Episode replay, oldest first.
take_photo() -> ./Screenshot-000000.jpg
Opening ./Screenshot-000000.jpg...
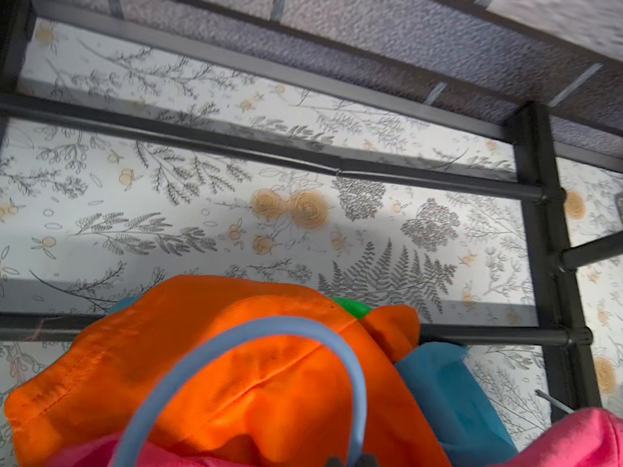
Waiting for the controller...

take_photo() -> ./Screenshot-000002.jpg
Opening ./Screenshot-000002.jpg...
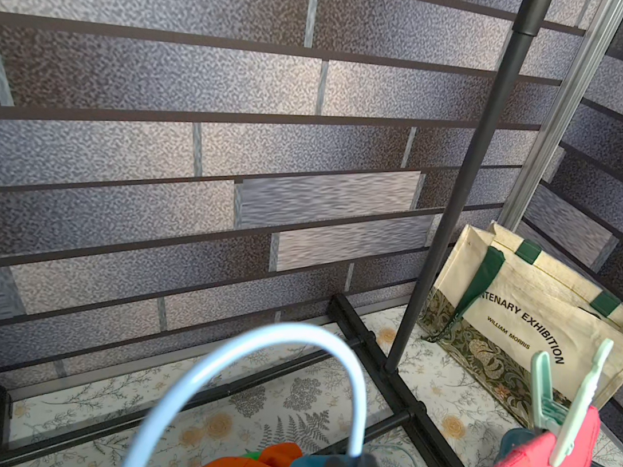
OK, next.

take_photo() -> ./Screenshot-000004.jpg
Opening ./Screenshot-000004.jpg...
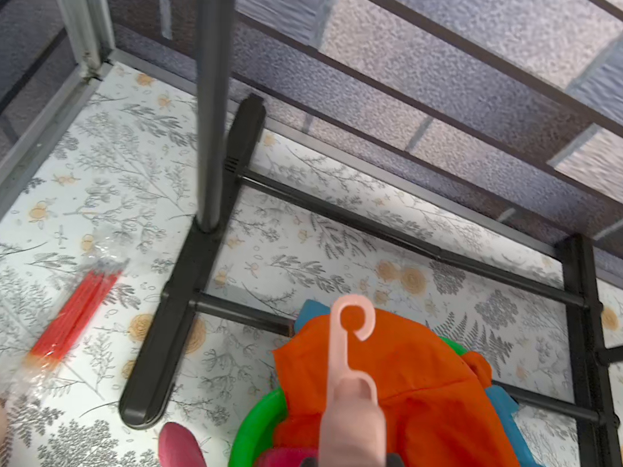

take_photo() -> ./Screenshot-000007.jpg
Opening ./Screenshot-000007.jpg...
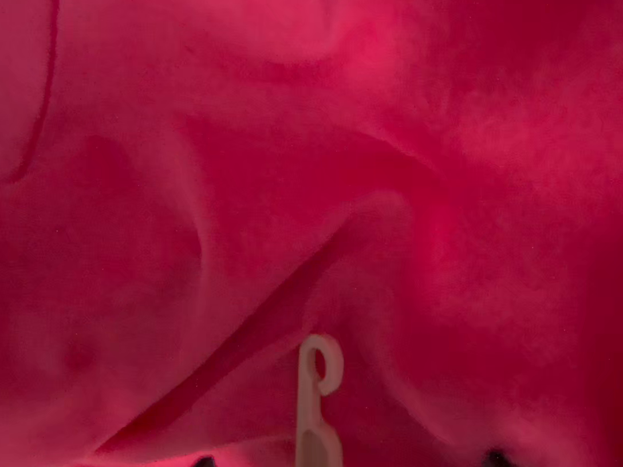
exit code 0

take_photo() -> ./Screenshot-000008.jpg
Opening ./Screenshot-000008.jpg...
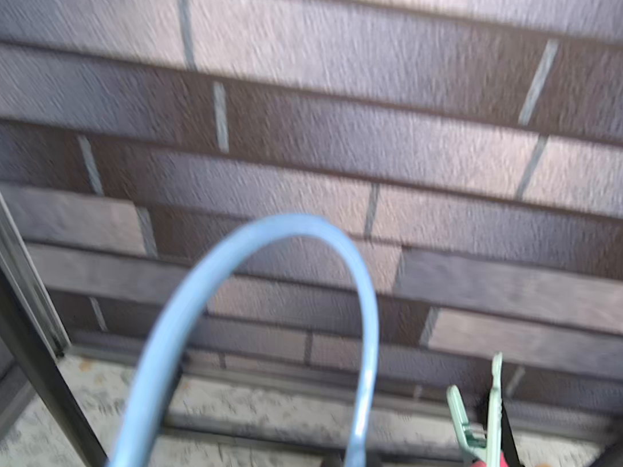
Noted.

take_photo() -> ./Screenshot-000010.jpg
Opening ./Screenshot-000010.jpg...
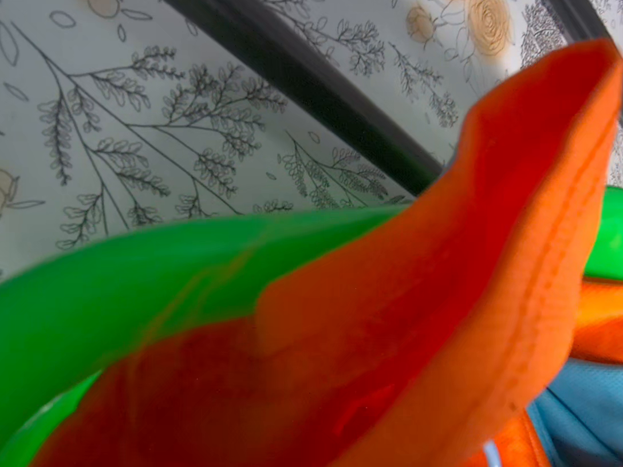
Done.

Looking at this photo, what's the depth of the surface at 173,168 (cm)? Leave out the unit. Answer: 15.2
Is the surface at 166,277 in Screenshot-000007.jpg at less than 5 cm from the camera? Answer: no
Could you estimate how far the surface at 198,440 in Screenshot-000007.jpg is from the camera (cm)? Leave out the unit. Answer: 10.1
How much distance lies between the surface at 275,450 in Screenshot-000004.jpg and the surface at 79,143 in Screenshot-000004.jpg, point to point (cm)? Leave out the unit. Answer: 39.4
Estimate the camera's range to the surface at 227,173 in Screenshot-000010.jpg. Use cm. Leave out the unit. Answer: 16.2
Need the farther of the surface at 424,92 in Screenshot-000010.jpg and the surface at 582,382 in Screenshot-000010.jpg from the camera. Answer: surface at 424,92 in Screenshot-000010.jpg
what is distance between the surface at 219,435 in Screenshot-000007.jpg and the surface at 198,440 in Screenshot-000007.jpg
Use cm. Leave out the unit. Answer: 0.6
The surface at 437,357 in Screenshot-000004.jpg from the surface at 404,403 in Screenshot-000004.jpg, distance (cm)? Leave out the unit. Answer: 5.3
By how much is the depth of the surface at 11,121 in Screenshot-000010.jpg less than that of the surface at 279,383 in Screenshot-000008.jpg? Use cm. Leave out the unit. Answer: 53.9
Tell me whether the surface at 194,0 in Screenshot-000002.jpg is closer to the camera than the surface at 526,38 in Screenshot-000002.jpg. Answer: no
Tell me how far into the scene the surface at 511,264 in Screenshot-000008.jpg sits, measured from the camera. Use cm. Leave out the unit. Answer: 49.7
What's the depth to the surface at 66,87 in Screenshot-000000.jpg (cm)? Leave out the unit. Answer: 36.2
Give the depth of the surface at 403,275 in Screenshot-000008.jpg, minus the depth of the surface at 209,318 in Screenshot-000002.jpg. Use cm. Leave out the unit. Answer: -17.0
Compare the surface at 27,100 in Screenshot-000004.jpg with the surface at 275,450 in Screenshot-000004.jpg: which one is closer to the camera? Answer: surface at 275,450 in Screenshot-000004.jpg
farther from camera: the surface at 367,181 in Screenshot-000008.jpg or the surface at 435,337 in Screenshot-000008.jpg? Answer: surface at 435,337 in Screenshot-000008.jpg
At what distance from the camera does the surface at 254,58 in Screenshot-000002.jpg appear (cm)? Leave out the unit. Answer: 50.6
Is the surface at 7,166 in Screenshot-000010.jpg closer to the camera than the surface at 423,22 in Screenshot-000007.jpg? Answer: no
